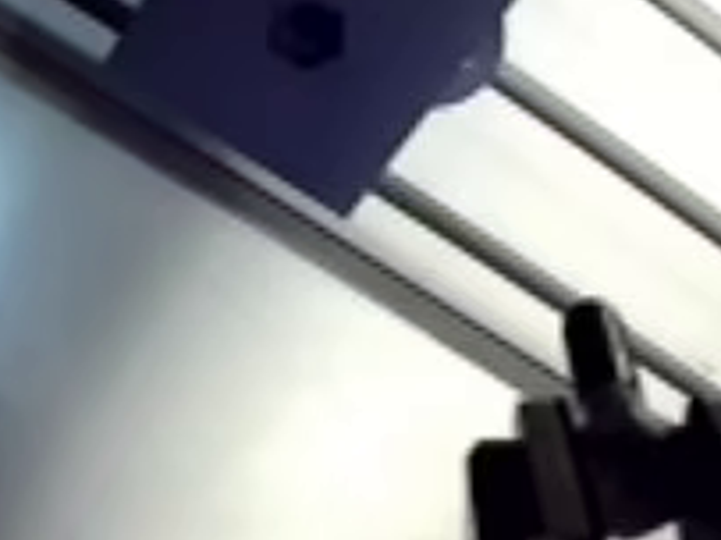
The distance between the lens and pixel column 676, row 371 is 45.3 cm.
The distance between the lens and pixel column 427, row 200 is 43.5 cm.
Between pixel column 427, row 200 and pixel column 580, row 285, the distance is 5.7 cm.
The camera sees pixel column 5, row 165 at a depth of 41.5 cm.
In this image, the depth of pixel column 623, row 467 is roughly 17.2 cm.
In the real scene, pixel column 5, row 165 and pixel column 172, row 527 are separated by 14.7 cm, point to point.
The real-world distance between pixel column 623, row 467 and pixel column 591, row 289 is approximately 27.1 cm.
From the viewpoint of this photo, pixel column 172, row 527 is 48.0 cm away.
